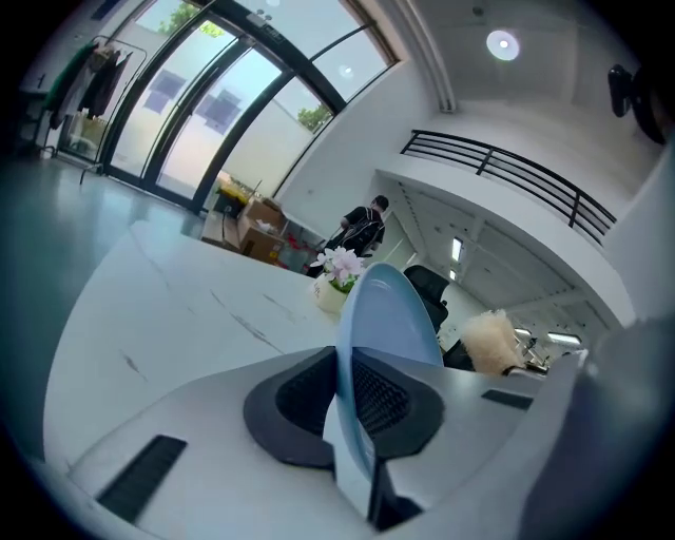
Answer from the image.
Prompt: Let me check the distance from pixel (421, 204) to pixel (416, 130).
A) 2.6 feet
B) 5.3 feet
C) 3.7 feet
D) 1.8 feet
Response: B

Prompt: Looking at this photo, is pixel (404, 136) farther from the camera than pixel (421, 204)?
A) Yes
B) No
Response: B

Prompt: Depth estimate for pixel (342, 168), please.
A) 10.9 feet
B) 5.5 feet
C) 7.7 feet
D) 3.9 feet
Response: C

Prompt: what depth is pixel (302, 348) at
A) 1.0 feet
B) 2.4 feet
C) 3.6 feet
D) 1.5 feet
Response: A

Prompt: How far do you reckon pixel (295, 343) is from pixel (404, 136)?
A) 32.6 feet
B) 12.7 feet
C) 52.3 feet
D) 20.4 feet
Response: B

Prompt: please estimate depth for pixel (402, 168)
A) 35.5 feet
B) 16.7 feet
C) 7.8 feet
D) 75.6 feet
Response: C

